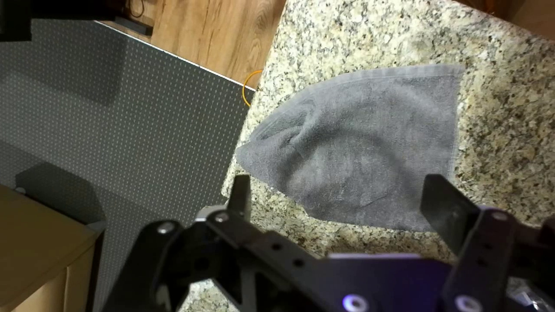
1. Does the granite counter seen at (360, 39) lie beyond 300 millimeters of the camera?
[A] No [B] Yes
B
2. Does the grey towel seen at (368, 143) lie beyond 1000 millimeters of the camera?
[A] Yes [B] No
B
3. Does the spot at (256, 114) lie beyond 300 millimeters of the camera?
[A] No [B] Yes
B
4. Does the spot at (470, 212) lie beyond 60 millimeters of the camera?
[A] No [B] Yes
B
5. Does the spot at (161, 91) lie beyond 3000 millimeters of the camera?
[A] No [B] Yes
A
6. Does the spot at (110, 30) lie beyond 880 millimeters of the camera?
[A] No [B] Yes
B
